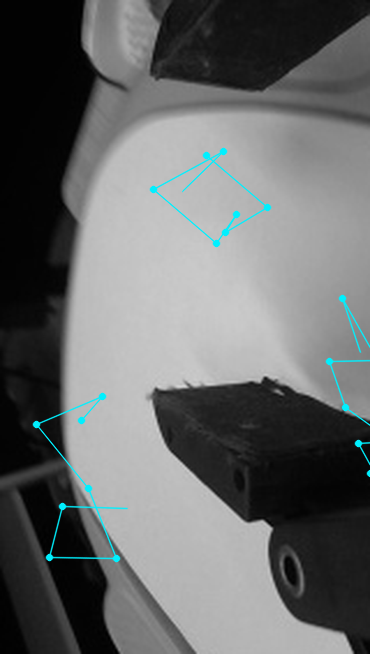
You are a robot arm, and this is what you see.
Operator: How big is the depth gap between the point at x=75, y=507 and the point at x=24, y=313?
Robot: 0.55 metres
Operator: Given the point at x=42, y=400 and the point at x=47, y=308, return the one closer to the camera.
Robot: The point at x=47, y=308
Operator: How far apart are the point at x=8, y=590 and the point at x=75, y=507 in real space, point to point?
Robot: 0.43 metres
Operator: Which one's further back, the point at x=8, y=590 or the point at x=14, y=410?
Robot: The point at x=14, y=410
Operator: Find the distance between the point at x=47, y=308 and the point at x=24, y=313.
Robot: 0.08 metres
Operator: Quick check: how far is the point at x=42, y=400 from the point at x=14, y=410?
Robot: 0.19 metres
